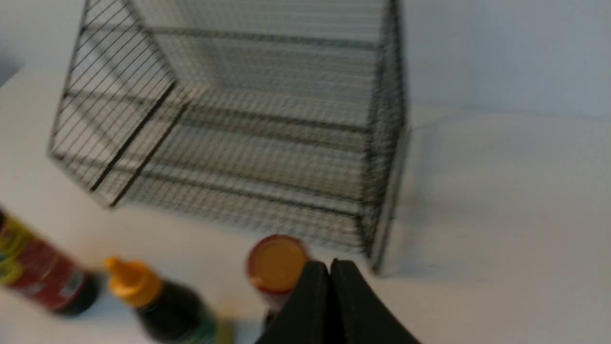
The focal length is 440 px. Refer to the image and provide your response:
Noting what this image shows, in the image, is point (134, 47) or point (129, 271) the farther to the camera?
point (134, 47)

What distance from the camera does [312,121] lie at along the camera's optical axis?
632 millimetres

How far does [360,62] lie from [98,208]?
40.3 centimetres

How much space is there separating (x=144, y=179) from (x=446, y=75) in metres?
0.43

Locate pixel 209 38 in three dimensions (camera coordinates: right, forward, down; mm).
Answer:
(-136, 624, -189)

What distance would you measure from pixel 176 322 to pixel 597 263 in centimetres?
40.3

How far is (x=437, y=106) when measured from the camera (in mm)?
606

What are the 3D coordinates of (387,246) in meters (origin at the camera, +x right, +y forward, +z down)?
(0.090, 0.480, 0.082)

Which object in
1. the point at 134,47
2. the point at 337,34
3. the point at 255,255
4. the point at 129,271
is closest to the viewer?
the point at 255,255

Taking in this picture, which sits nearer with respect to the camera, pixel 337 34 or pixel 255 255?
pixel 255 255

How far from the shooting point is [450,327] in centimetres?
41.1

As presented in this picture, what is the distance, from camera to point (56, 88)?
0.80 meters

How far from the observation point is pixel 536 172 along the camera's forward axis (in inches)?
20.34

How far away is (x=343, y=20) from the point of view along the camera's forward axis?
1.771 ft

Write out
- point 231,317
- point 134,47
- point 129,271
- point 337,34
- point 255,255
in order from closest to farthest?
1. point 255,255
2. point 129,271
3. point 231,317
4. point 337,34
5. point 134,47

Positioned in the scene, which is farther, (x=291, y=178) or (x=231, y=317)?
(x=291, y=178)

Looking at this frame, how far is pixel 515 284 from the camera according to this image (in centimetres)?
43.0

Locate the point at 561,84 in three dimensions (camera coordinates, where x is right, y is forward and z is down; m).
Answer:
(0.302, 0.519, -0.104)

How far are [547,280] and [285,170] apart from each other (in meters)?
0.32

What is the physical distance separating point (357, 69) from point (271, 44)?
12.4 cm

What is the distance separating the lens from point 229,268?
1.630ft

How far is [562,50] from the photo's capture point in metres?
0.49

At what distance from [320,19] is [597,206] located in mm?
382
